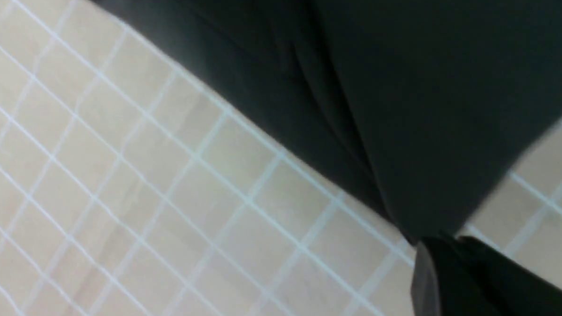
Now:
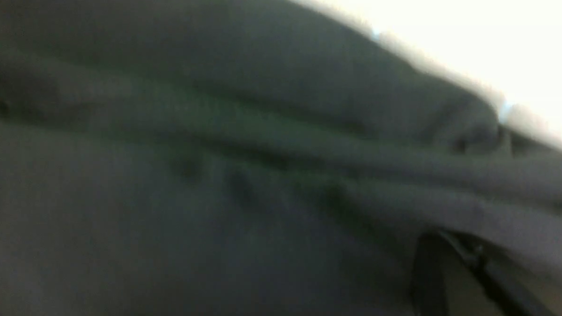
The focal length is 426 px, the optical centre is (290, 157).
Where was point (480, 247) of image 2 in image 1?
on the gripper
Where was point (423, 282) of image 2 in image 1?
on the gripper
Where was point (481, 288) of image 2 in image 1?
on the gripper
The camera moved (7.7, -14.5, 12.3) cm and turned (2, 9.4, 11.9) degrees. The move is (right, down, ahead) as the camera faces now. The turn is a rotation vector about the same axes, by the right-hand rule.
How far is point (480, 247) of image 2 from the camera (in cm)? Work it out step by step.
In image 1: it moves with the camera, so can't triangulate
Estimated depth ≈ 10.0 cm
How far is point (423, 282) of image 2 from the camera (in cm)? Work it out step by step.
In image 1: it moves with the camera, so can't triangulate
Estimated depth ≈ 9.7 cm
